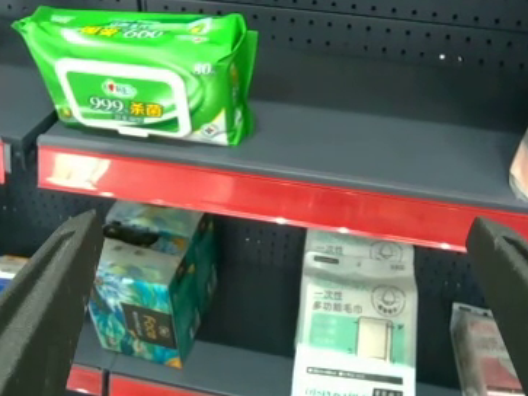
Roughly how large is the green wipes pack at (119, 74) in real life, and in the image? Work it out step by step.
Real span: about 17.7 cm
Edge pixels: (39, 71), (250, 81)
Apparent span = sqrt((250 - 39)^2 + (81 - 71)^2) = 211 px
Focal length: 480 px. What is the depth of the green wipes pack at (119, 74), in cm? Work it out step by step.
Distance from the camera = focal length * real span / apparent span = 480 * 17.7 / 211 = 40.3 cm
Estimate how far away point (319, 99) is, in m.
0.519
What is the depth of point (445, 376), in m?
0.721
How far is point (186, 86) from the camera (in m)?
0.385
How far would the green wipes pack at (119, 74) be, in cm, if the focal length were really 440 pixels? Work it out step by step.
Distance from the camera = focal length * real span / apparent span = 440 * 17.7 / 211 = 36.9 cm
